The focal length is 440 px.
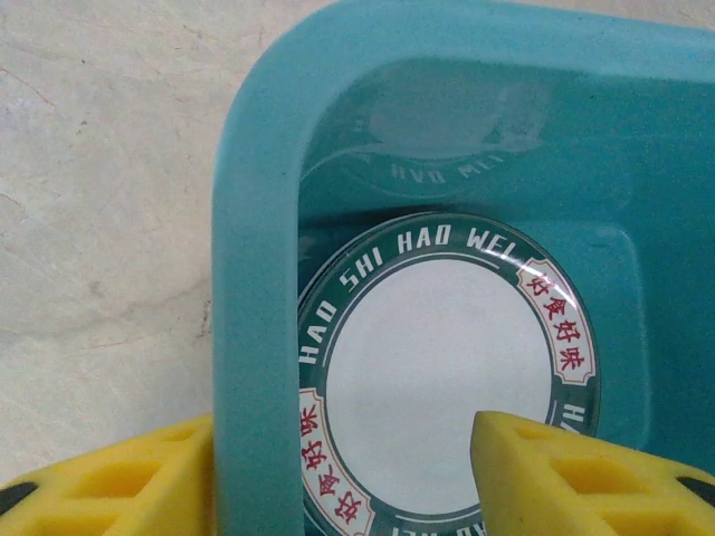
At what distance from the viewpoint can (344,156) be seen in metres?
0.14

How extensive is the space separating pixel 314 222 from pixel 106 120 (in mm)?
126

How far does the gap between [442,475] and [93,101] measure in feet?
0.89

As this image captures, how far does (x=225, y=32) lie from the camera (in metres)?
0.25

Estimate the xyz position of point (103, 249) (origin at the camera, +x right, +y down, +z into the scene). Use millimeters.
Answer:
(-131, -10, 229)

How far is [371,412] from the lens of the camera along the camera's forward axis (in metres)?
0.22

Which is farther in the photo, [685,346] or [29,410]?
[685,346]

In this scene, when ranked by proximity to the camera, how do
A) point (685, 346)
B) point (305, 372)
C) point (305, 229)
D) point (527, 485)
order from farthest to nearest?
point (685, 346) → point (305, 229) → point (305, 372) → point (527, 485)

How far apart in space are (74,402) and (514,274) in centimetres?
24.2

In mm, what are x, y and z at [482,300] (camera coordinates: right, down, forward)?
(72, 17, 242)

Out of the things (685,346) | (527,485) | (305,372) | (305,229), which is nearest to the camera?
(527,485)

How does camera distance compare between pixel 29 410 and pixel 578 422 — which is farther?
pixel 578 422

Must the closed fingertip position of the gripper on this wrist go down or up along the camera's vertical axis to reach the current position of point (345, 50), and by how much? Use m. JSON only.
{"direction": "up", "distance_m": 0.076}

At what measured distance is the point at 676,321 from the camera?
0.30 m

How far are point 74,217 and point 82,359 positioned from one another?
7.4cm

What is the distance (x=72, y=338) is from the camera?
22.3 cm

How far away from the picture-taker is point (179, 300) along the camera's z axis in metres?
0.24

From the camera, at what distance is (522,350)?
0.820 ft

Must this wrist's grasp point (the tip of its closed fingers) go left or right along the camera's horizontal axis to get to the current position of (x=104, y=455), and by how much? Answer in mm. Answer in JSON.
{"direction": "left", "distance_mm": 41}

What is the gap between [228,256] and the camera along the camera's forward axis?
74mm

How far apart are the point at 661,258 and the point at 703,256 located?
0.03 m

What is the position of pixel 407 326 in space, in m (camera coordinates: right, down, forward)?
(0.029, 0.030, 0.230)

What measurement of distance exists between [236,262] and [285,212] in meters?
0.01

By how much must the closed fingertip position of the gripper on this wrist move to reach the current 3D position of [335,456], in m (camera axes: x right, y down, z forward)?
(-0.008, 0.054, 0.117)

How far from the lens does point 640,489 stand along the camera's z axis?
0.06 meters

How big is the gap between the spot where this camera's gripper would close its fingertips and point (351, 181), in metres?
0.11
